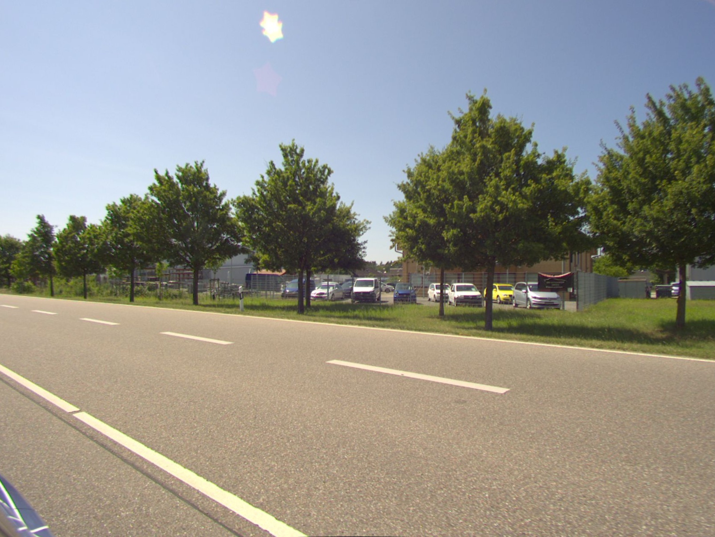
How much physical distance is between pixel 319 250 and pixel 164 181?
12.5 m

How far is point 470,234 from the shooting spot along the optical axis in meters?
13.9

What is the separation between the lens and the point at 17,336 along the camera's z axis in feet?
36.9

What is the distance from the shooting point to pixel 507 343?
882 centimetres

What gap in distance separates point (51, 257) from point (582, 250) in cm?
5279

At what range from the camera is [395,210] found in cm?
1724

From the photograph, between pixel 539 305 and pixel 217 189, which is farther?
pixel 217 189

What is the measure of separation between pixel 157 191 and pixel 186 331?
16.6 metres

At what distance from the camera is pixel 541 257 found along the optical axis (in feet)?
49.1

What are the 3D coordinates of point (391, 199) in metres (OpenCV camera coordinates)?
(1.34, -2.63, 17.58)

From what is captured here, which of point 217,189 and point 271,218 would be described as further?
point 217,189

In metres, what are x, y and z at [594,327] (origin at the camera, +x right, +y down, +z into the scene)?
(8.84, 2.13, 16.66)

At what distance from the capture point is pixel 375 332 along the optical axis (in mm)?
10984

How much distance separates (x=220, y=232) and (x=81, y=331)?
1540 centimetres

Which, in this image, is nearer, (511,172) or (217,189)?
(511,172)

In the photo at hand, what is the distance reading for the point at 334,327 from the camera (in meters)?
11.9

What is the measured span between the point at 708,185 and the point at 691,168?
4.72 ft

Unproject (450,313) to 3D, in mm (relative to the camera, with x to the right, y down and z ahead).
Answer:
(5004, 2336, 23955)

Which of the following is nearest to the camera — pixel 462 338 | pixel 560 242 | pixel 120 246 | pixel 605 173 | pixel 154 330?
pixel 462 338

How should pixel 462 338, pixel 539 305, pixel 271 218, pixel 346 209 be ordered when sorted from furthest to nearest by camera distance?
pixel 346 209 > pixel 539 305 > pixel 271 218 > pixel 462 338

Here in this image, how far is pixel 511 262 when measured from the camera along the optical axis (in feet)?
53.2

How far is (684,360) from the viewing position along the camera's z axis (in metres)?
6.96

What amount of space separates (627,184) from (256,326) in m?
13.4
